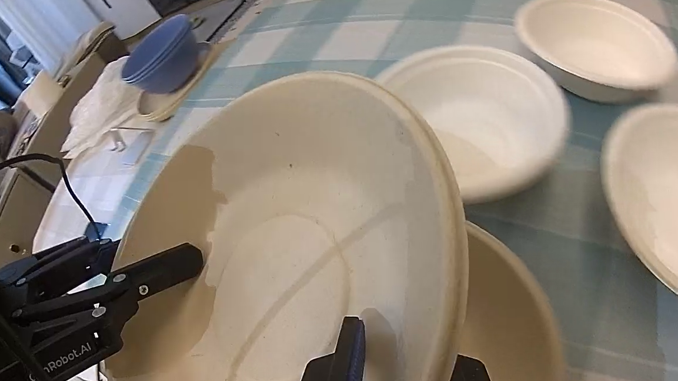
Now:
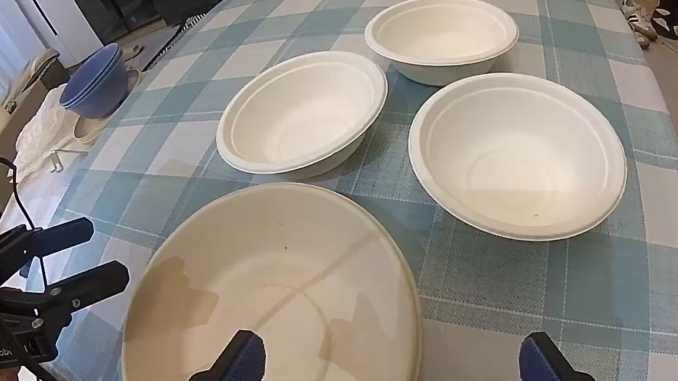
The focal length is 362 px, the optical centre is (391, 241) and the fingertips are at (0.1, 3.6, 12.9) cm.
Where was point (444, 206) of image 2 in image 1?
[639, 255]
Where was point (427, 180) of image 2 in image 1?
[628, 231]
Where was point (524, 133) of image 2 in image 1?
out of view
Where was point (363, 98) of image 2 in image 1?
[530, 107]
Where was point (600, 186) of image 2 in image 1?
out of view
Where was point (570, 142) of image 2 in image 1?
out of view
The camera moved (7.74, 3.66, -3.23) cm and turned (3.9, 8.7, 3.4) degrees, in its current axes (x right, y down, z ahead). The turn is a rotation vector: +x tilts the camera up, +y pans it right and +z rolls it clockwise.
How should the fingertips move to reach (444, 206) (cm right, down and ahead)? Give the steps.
Match in image 1: (639, 255)
Lens distortion: too large to triangulate
Estimated depth: about 19.7 cm
Right of the camera = (x - centre x) * depth / focal length = (444 - 391) * 19.7 / 362 = 2.9 cm
Down from the camera = (y - centre y) * depth / focal length = (206 - 241) * 19.7 / 362 = -1.9 cm
Offset = (right, down, depth) - fingertips = (2.9, -1.9, 19.7) - (0.1, 3.6, 12.9) = (2.8, -5.5, 6.8) cm
If I closed now, would that point be between the fingertips? no
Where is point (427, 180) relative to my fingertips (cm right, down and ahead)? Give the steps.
Match in image 1: (628, 231)
Lens distortion: too large to triangulate
Estimated depth: about 20.6 cm
Right of the camera = (x - centre x) * depth / focal length = (427 - 391) * 20.6 / 362 = 2.0 cm
Down from the camera = (y - centre y) * depth / focal length = (180 - 241) * 20.6 / 362 = -3.5 cm
Offset = (right, down, depth) - fingertips = (2.0, -3.5, 20.6) - (0.1, 3.6, 12.9) = (1.9, -7.1, 7.7) cm
If I closed now, would that point be between the fingertips? no
